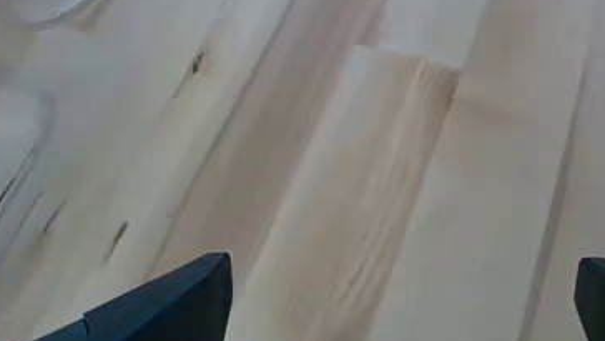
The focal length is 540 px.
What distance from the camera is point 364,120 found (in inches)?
7.82

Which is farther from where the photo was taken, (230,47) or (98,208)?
(230,47)

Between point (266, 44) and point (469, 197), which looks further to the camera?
point (266, 44)

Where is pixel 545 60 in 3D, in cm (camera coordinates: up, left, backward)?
(4.2, -9.3, -19.8)

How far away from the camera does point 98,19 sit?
241 mm

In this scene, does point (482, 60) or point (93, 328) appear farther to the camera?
point (482, 60)

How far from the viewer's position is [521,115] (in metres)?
0.190

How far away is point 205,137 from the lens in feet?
0.676

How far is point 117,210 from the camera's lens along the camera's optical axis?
0.648 ft

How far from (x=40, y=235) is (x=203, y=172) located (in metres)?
0.060

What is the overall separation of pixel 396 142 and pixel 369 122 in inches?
0.51

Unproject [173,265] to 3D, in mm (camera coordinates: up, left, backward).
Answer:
(-32, 43, -184)

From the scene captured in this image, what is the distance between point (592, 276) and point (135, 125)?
0.170 metres

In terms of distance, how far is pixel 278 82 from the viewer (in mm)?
212

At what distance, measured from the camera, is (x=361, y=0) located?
22.5 cm

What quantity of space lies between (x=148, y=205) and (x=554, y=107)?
0.493 feet

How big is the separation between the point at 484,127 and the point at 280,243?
8.4cm

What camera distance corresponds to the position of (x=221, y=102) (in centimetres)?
21.2

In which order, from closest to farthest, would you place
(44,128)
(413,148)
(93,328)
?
(93,328) → (413,148) → (44,128)

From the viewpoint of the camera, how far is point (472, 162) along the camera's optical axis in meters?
0.184

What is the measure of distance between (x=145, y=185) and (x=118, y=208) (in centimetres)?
1.2

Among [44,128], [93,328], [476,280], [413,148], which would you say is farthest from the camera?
[44,128]

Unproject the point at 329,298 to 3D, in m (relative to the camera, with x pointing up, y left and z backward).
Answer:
(-0.041, -0.009, -0.170)
